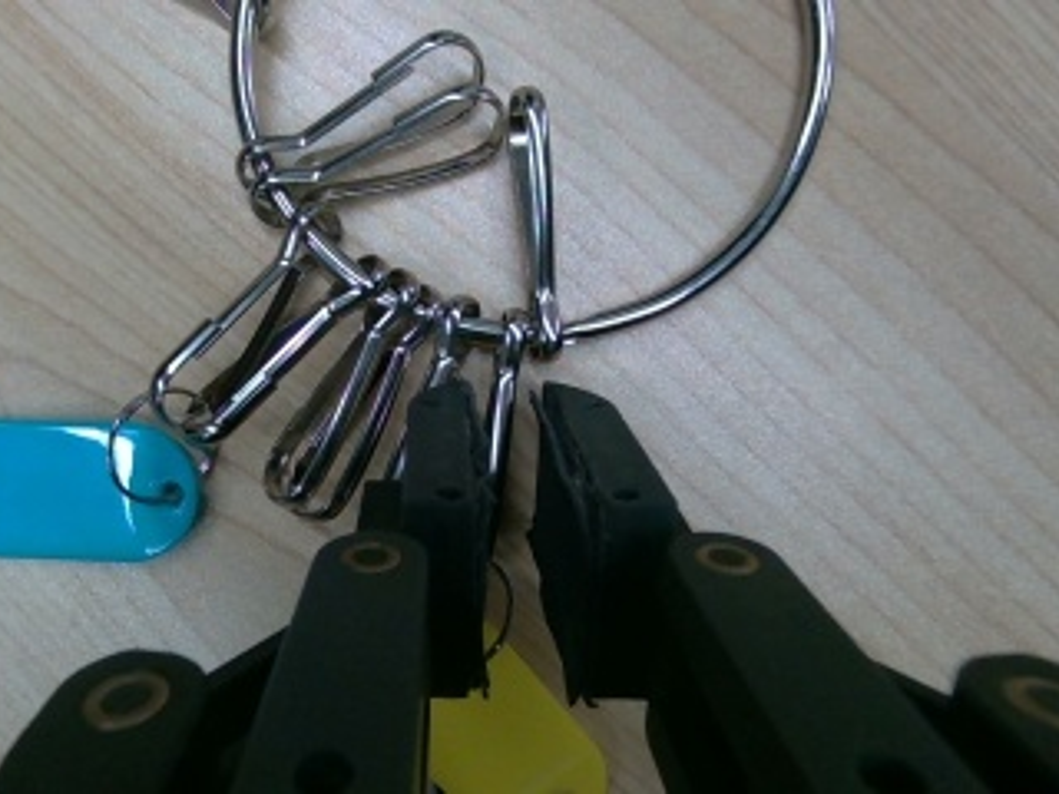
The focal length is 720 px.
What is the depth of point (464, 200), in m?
0.111
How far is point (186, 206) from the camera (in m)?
0.110
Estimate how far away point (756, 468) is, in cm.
11.2
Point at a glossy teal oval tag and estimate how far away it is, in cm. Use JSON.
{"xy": [51, 487], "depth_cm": 10.7}
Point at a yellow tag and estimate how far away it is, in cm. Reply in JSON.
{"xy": [511, 736], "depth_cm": 11.0}
